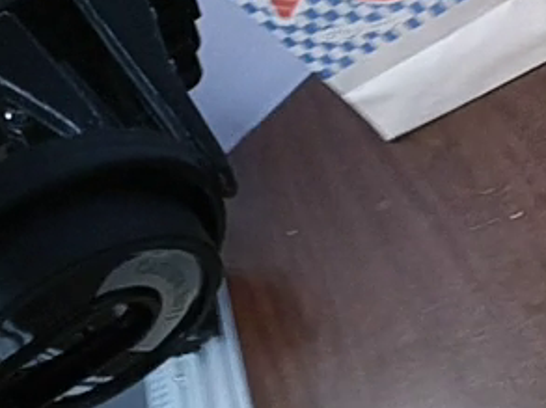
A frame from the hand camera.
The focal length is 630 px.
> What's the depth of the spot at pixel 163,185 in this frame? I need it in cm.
The range from the camera to the spot at pixel 163,185 is 12.7 centimeters.
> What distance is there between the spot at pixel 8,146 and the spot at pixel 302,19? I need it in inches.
The vector from the spot at pixel 8,146 to the spot at pixel 302,19 has a length of 13.5 inches.
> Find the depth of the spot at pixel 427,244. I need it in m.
The spot at pixel 427,244 is at a depth of 0.509 meters.
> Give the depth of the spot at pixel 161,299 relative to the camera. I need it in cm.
The spot at pixel 161,299 is at a depth of 13.8 centimeters.
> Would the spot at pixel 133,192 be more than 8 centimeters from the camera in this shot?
yes
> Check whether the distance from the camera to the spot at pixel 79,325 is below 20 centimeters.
yes
